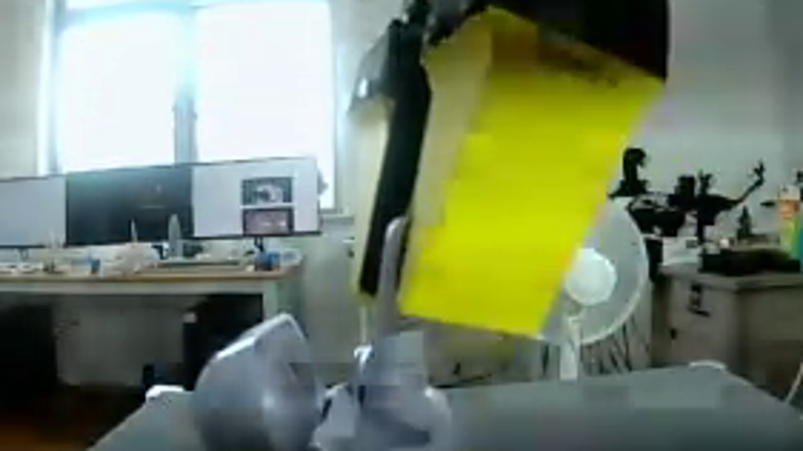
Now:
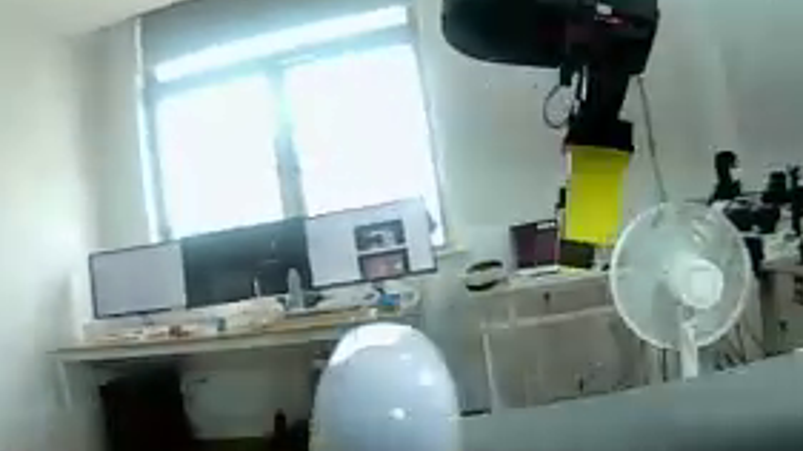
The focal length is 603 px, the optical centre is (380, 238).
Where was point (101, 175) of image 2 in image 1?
out of view
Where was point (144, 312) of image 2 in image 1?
[21, 246]
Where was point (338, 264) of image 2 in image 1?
[221, 215]
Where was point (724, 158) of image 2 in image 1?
[633, 154]
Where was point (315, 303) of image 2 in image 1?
[194, 254]
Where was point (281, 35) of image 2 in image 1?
out of view
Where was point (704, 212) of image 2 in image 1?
[606, 207]
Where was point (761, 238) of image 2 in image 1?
[662, 241]
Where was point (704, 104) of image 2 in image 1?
hidden
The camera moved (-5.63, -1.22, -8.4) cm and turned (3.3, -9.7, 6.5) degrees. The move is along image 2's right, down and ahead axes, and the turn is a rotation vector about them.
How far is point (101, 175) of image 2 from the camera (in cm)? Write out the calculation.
Match in image 1: out of view, so can't triangulate
Depth ~ 321.7 cm
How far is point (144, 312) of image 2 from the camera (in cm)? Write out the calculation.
Match in image 1: (21, 246)
Lens distortion: too large to triangulate
Depth ~ 281.3 cm
